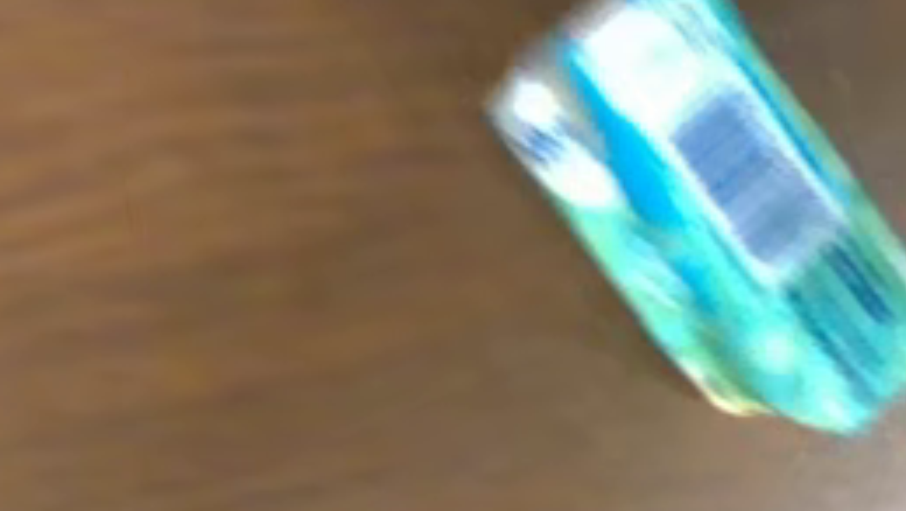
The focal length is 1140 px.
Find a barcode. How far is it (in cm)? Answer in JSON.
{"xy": [778, 211], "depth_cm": 16.8}
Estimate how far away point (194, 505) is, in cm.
21.5
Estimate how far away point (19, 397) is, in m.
0.210
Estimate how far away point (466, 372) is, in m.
0.218
